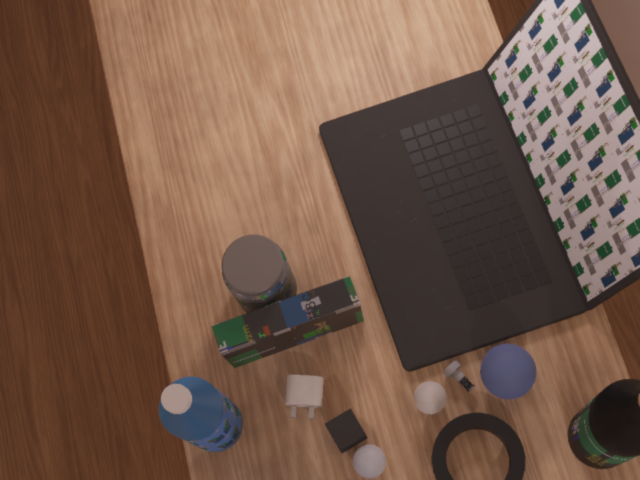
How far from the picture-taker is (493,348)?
1.15m

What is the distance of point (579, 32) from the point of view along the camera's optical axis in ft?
3.67

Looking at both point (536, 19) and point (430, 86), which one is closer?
point (536, 19)

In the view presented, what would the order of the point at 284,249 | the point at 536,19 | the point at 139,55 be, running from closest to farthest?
the point at 536,19
the point at 284,249
the point at 139,55

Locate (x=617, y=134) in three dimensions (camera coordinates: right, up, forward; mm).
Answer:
(338, 120, 1088)

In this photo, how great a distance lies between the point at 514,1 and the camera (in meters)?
2.05

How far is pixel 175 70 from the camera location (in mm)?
1366

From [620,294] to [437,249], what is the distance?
735 millimetres

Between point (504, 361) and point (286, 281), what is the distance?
0.904 feet

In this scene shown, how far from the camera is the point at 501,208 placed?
4.076ft

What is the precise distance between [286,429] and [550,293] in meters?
0.37

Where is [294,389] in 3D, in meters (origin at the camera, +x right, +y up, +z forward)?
(-0.031, -0.184, 1.182)

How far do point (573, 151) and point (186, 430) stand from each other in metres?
0.56

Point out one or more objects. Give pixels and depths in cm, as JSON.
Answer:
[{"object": "bottle", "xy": [200, 414], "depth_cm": 103.2}, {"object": "jar", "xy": [257, 272], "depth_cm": 113.2}]

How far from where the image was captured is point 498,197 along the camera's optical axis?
1246 millimetres

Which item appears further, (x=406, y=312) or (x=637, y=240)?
(x=406, y=312)

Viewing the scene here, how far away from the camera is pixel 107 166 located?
79.41 inches

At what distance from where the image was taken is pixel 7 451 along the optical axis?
184.8 cm
